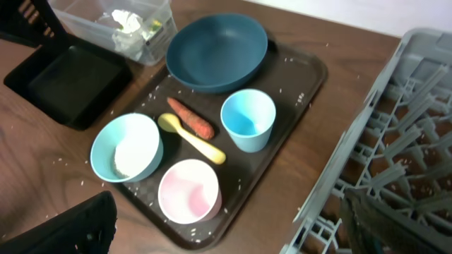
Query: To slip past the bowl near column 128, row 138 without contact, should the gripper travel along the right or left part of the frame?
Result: Right.
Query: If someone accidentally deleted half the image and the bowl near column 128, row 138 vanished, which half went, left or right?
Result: Left.
